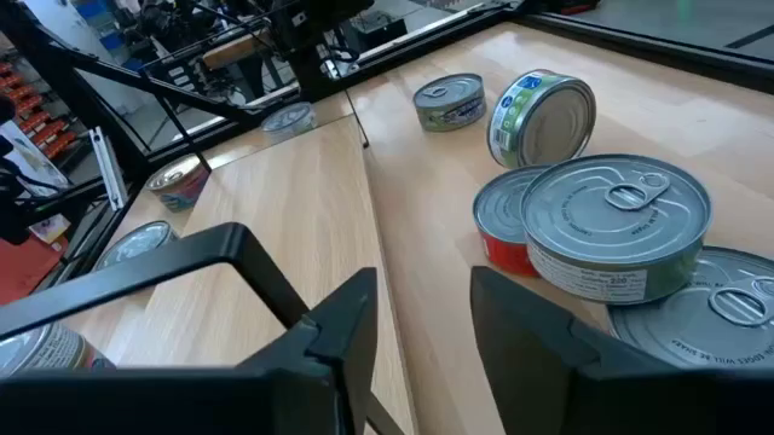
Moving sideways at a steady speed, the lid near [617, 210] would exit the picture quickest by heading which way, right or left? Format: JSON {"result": "right"}
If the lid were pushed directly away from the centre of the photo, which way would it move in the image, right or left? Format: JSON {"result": "right"}
